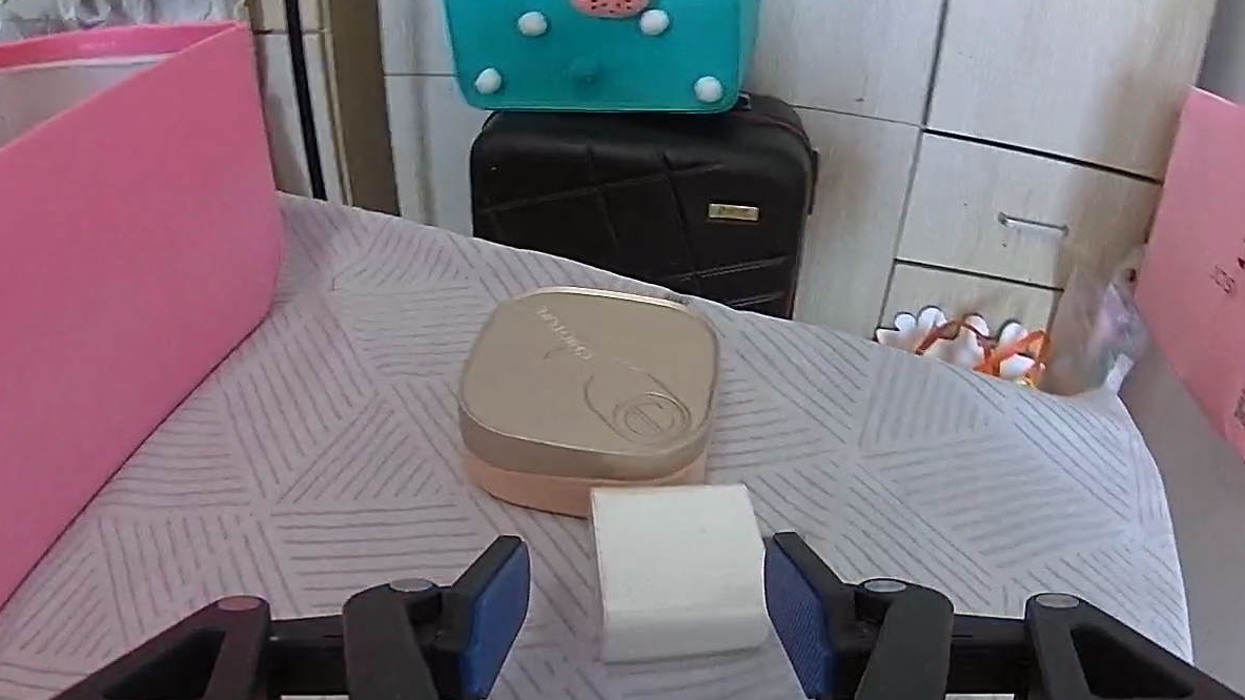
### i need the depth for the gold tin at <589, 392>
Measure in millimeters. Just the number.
215

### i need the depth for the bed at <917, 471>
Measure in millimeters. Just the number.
233

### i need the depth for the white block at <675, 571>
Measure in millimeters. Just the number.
176

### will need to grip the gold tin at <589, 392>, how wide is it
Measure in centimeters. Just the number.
6.9

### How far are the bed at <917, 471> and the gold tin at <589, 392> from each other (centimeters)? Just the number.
10.5

